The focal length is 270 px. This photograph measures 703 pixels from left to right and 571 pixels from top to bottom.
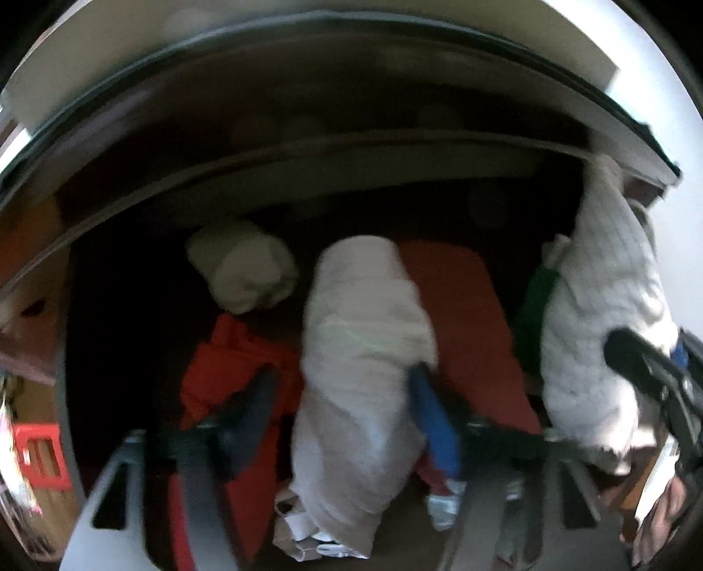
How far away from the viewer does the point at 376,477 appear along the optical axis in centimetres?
9.7
